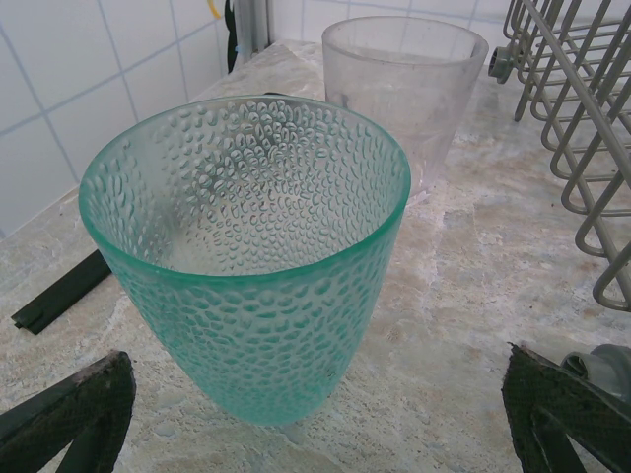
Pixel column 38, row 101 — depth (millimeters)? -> 272
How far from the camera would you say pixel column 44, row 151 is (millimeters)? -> 284
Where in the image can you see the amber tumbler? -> No amber tumbler in this image.
